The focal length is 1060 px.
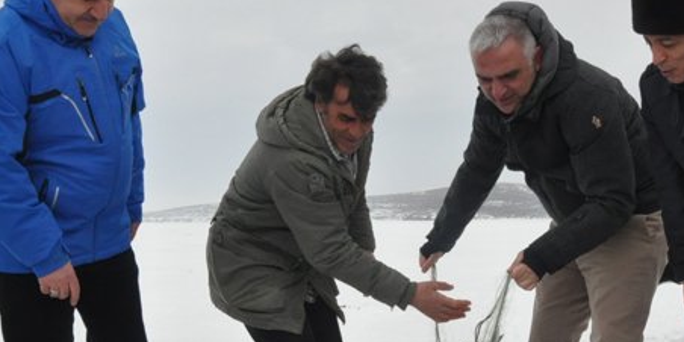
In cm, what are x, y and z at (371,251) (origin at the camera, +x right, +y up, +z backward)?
(12, -33, -430)

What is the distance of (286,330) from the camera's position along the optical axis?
394 centimetres

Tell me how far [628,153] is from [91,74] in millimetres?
1995

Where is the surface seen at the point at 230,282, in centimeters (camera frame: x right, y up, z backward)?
(-42, -42, -402)

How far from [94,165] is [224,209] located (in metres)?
0.54

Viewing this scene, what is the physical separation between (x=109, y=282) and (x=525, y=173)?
5.56 feet

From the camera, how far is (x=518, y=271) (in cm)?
386

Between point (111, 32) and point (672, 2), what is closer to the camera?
point (672, 2)

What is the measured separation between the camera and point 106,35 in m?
4.08

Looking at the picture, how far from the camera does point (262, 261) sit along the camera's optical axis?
4.03 m

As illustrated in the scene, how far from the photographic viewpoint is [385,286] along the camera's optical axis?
3.79m

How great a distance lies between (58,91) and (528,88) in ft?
5.49

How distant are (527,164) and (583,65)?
18.0 inches

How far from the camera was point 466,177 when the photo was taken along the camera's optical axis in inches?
177

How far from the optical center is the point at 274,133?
12.8 ft

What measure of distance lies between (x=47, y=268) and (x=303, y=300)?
0.97m

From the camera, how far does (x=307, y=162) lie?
12.5ft

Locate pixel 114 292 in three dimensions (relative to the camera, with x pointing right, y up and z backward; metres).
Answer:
(-0.86, -0.46, -4.06)

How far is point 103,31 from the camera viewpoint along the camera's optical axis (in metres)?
4.08

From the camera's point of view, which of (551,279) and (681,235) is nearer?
(681,235)
